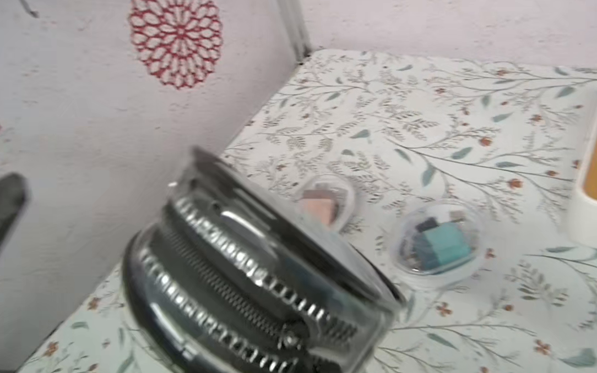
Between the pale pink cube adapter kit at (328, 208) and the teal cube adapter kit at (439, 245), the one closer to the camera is the teal cube adapter kit.
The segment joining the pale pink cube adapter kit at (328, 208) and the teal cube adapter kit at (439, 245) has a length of 5.4 inches.
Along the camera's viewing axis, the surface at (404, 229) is 15.8 inches out.
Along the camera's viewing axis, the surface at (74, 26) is 19.4 inches out.
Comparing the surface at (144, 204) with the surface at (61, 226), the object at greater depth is the surface at (144, 204).
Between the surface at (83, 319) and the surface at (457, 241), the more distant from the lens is the surface at (83, 319).
